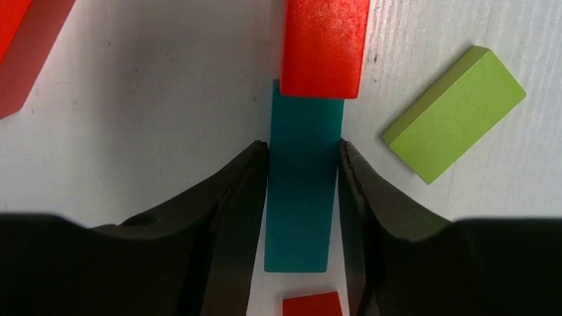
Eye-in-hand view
how big is the green wooden cube at (478, 91) lengthwise
[cm]
roughly 4.9 cm
From this photo, how wide is the green wooden cube at (478, 91) (cm)?
roughly 2.6 cm
What's the z-distance of the teal block at (305, 123) from the camera (cm)?
roughly 13.9 cm
